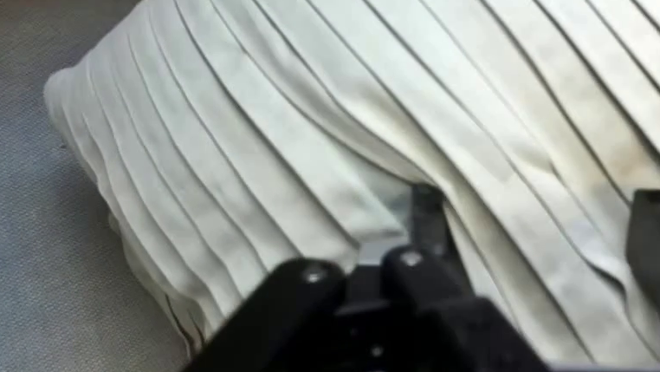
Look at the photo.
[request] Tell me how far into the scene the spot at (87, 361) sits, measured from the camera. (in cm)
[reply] About 35 cm.
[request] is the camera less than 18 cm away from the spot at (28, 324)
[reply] No.
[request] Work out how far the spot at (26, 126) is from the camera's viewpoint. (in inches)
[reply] About 14 in.
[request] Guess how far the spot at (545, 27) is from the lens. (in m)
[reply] About 0.17 m.
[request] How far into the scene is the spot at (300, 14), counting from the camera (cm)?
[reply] About 18 cm.
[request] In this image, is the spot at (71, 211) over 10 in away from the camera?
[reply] Yes.
